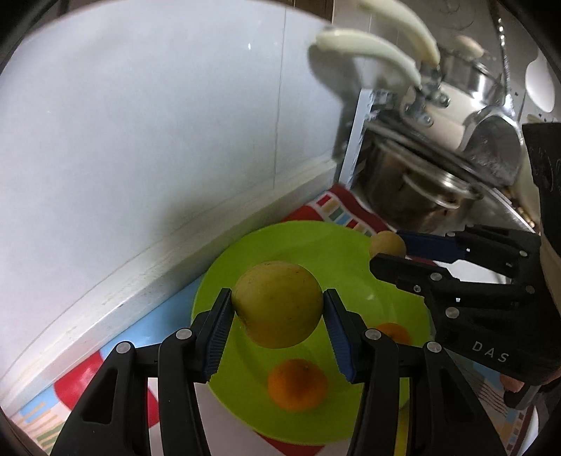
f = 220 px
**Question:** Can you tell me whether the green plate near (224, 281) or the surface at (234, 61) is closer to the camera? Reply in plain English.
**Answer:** Checking the green plate near (224, 281) against the surface at (234, 61), the one with less depth is the surface at (234, 61).

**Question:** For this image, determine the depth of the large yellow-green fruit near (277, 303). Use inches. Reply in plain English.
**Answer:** In this image, the depth of the large yellow-green fruit near (277, 303) is roughly 3.5 inches.

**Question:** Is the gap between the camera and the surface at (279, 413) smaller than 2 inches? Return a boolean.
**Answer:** false

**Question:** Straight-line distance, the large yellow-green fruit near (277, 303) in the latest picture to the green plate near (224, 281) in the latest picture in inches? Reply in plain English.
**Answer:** The large yellow-green fruit near (277, 303) in the latest picture and the green plate near (224, 281) in the latest picture are 4.3 inches apart.

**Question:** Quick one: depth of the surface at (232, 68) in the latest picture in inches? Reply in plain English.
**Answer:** The photo places the surface at (232, 68) in the latest picture at a depth of 4.7 inches.

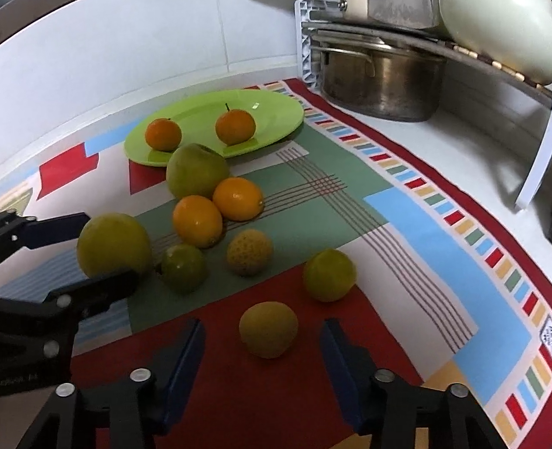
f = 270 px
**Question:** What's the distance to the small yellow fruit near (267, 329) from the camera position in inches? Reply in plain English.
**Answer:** The estimated depth of the small yellow fruit near (267, 329) from the camera is 4.5 inches.

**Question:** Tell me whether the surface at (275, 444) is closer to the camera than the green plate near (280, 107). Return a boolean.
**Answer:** true

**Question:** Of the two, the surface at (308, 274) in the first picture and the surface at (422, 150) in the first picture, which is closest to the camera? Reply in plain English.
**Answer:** Comparing how far the surface at (308, 274) in the first picture and the surface at (422, 150) in the first picture are from the camera, the nearer is the surface at (308, 274) in the first picture.

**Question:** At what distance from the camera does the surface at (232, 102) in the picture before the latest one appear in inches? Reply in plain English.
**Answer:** Along the camera's viewing axis, the surface at (232, 102) in the picture before the latest one is 5.5 inches out.

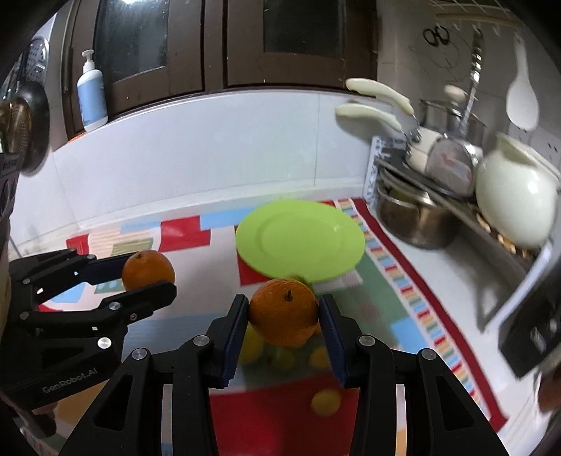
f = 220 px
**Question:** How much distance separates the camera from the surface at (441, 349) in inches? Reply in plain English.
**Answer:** From where the picture was taken, the surface at (441, 349) is about 8.0 inches away.

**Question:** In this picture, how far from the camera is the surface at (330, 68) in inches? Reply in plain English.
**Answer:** The surface at (330, 68) sits 14.1 inches from the camera.

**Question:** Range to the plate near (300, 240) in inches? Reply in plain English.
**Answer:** The z-distance from the camera to the plate near (300, 240) is 14.8 inches.

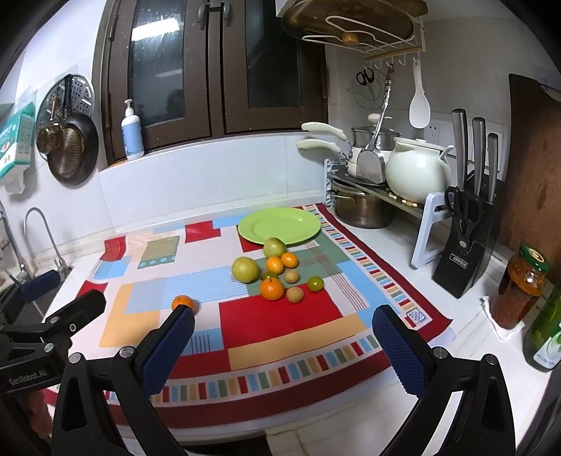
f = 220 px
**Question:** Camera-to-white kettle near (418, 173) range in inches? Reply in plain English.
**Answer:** The z-distance from the camera to the white kettle near (418, 173) is 13.7 inches.

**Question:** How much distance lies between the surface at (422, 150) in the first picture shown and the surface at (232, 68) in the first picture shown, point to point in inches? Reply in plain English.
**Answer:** The distance from the surface at (422, 150) in the first picture shown to the surface at (232, 68) in the first picture shown is 8.7 inches.

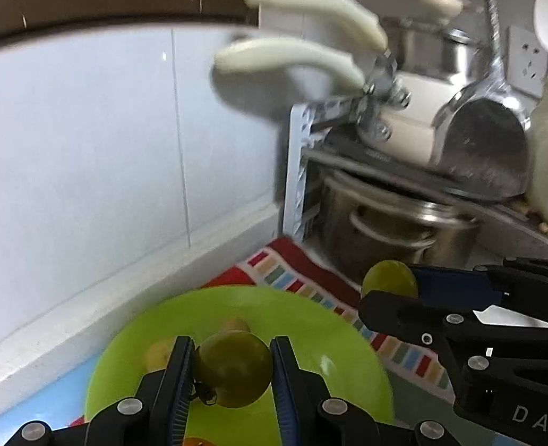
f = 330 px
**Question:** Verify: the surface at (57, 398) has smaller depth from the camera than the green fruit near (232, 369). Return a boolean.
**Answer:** false

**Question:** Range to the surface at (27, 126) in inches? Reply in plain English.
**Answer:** The scene depth at the surface at (27, 126) is 5.8 inches.

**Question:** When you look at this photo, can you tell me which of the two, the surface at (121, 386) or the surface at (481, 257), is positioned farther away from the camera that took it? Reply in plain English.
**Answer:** Comparing the surface at (481, 257) and the surface at (121, 386), the more distant object is the surface at (481, 257).

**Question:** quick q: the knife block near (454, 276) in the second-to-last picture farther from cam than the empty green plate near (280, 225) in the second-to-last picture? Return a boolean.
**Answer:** false

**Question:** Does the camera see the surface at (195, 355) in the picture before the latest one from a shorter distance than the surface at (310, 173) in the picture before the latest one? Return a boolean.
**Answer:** true

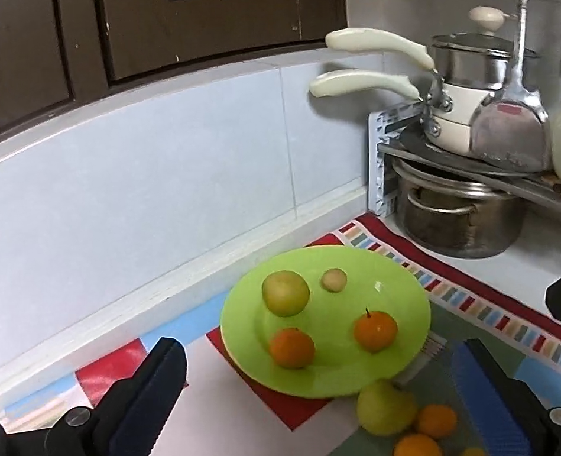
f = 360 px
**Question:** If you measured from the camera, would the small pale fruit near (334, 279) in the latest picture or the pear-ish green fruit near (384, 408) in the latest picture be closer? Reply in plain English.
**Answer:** Looking at the small pale fruit near (334, 279) in the latest picture and the pear-ish green fruit near (384, 408) in the latest picture, what sits nearer the lens is the pear-ish green fruit.

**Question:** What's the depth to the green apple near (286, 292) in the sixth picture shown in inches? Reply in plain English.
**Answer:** The distance from the camera to the green apple near (286, 292) in the sixth picture shown is 14.6 inches.

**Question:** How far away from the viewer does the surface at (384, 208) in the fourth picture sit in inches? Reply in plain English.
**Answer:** Along the camera's viewing axis, the surface at (384, 208) in the fourth picture is 21.5 inches out.

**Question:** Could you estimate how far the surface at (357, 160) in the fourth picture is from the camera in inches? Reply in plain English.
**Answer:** The depth of the surface at (357, 160) in the fourth picture is 20.4 inches.

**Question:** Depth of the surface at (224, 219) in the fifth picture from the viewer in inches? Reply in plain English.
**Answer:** The camera sees the surface at (224, 219) in the fifth picture at a depth of 13.1 inches.

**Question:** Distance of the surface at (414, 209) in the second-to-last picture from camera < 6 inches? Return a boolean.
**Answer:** false

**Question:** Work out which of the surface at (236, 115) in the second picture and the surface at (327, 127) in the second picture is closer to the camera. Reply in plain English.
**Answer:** Of the surface at (236, 115) in the second picture and the surface at (327, 127) in the second picture, the lower depth value goes to the surface at (236, 115) in the second picture.

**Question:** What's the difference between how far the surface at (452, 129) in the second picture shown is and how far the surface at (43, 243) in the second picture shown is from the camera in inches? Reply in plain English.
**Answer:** Along the optical axis, the surface at (452, 129) in the second picture shown is offset behind the surface at (43, 243) in the second picture shown by 7.9 inches.

